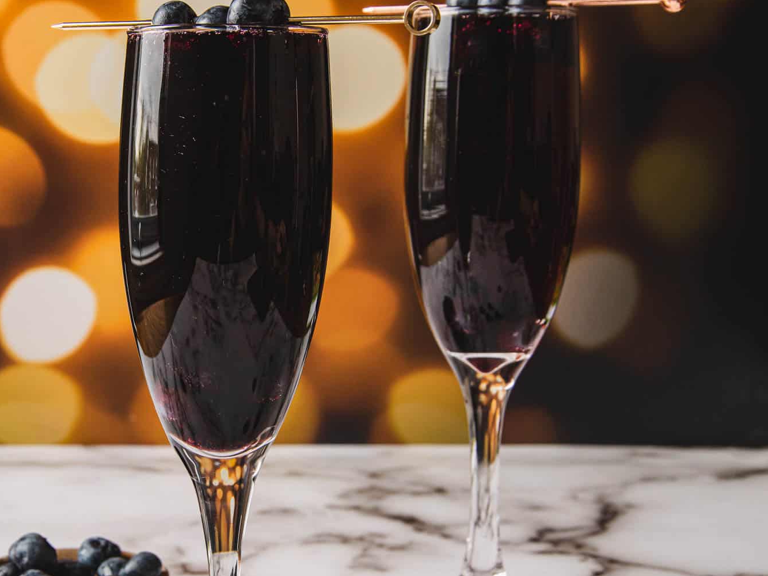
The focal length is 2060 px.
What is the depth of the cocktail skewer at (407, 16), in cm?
54.5
